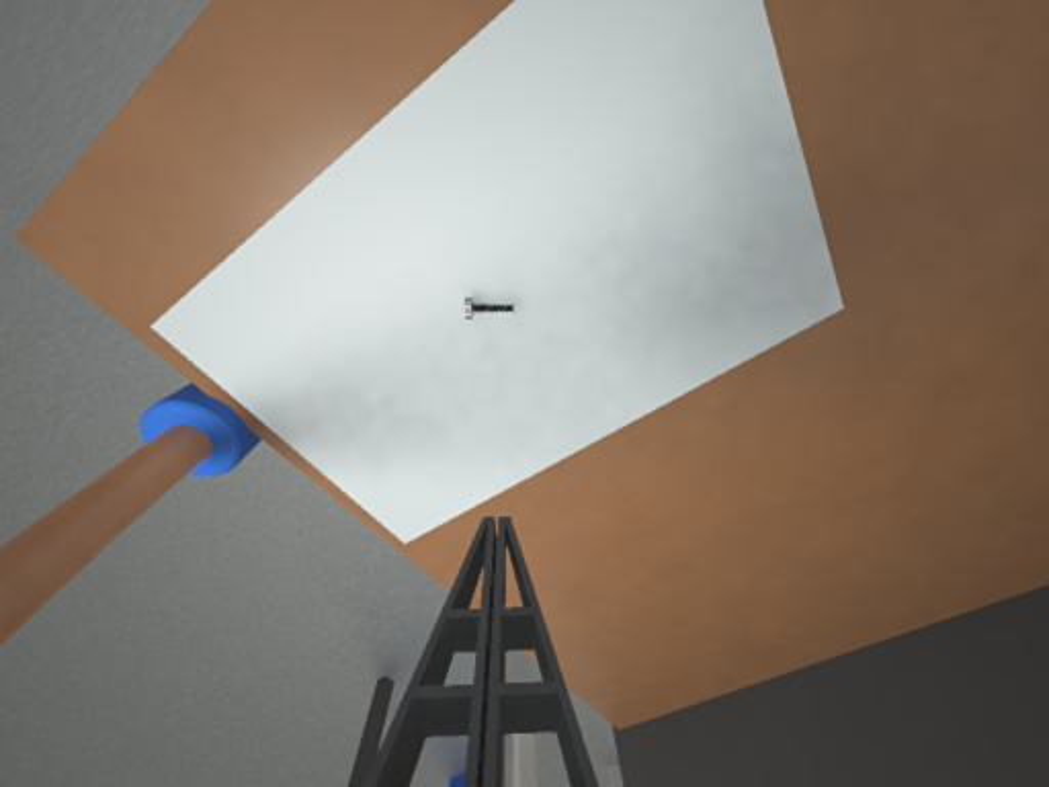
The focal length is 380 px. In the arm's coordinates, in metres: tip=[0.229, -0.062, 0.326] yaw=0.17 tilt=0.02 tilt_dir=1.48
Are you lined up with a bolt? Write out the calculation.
Bolt: at (484, 308)
Going straight down, the gripper lands at: (507, 311)
Offset right in the picture ~ -0.020 m
Offset up in the picture ~ 0.004 m
Picture right, in the arm's axes = (cos(yaw), sin(yaw)) = (cos(0.17), sin(0.17)) = (0.986, 0.169)
Picture up, in the arm's axes = (-sin(yaw), cos(yaw)) = (-0.169, 0.986)
Move = offset right * picture right + offset up * picture up = -0.020 * (0.986, 0.169) + 0.004 * (-0.169, 0.986) = (-0.020, 0.001) m
Target = tip + move = (0.229, -0.062) + (-0.020, 0.001) = (0.209, -0.061) m
Distance to move = sqrt((-0.020)**2 + 0.001**2) = 0.02002 m
Lined up (within 0.02 m)? 0.02002 >= 0.02, so no
